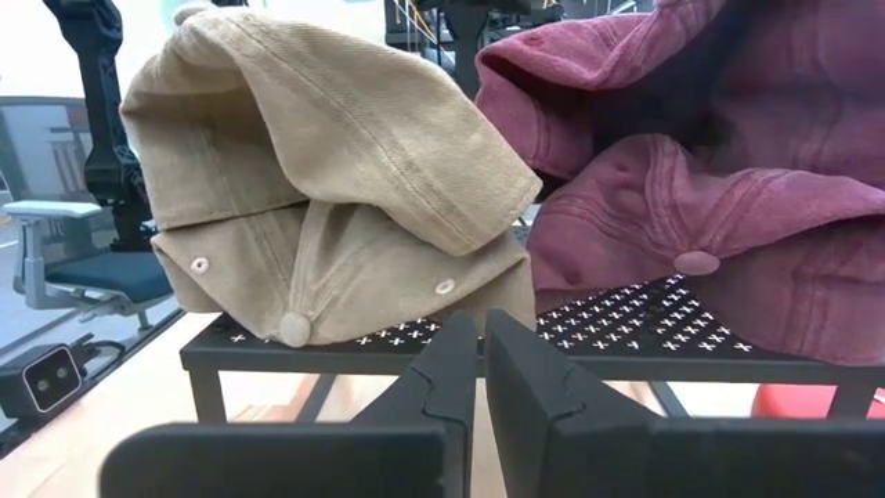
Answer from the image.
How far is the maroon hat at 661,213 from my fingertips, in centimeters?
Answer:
15.8
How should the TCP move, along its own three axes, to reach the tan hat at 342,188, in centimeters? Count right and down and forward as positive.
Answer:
-5.2, -1.4, +9.0
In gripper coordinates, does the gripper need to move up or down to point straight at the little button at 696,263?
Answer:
down
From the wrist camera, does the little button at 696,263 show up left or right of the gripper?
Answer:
right
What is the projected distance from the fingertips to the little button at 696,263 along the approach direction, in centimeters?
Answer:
11.5
